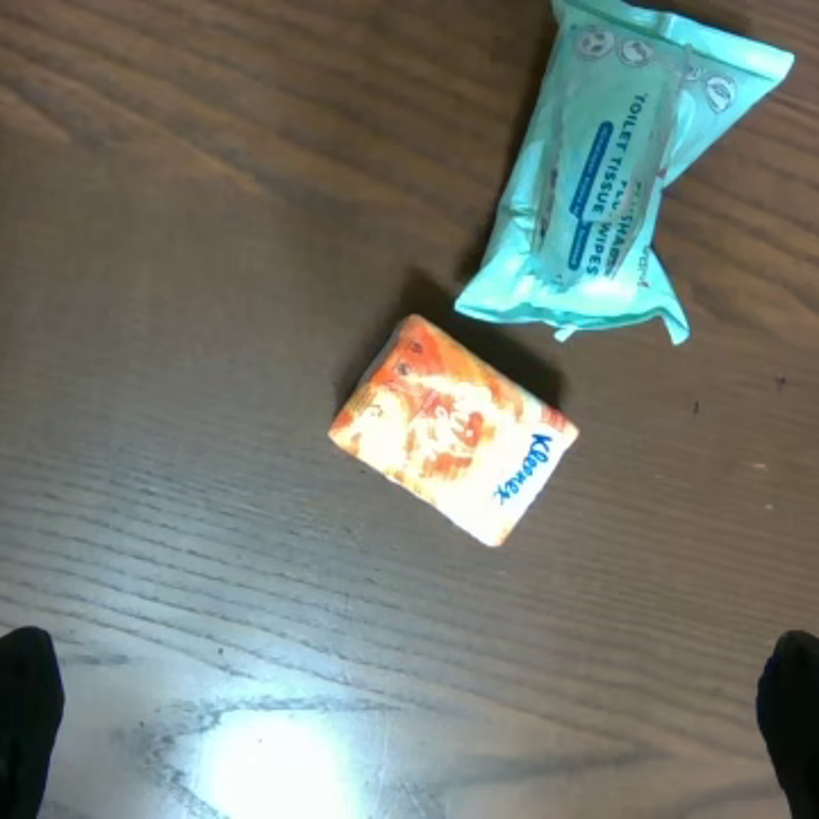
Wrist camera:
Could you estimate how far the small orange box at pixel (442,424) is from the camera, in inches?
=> 10.1in
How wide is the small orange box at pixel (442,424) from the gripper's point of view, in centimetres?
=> 5.1cm
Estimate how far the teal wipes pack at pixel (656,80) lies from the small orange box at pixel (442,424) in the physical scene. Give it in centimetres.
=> 13.4cm
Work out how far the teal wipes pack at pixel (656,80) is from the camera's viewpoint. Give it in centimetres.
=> 24.2cm
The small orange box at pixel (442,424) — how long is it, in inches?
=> 2.9in
